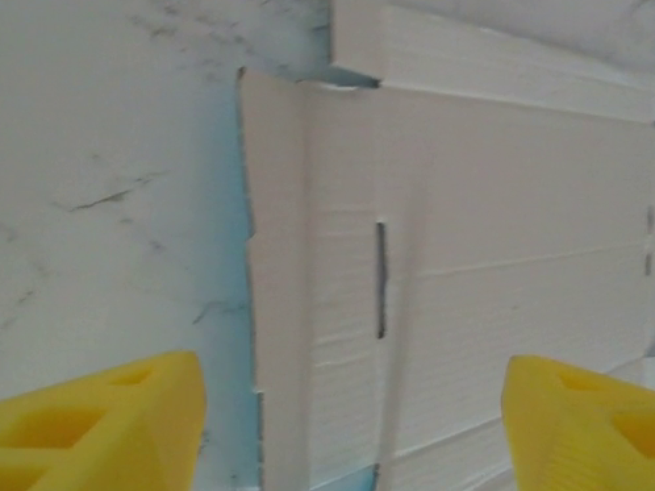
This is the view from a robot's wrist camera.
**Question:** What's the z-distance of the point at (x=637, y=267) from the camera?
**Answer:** 28.1 cm

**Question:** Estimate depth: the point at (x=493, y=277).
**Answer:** 21.2 cm

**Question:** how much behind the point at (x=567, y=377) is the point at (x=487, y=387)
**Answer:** 13.3 cm

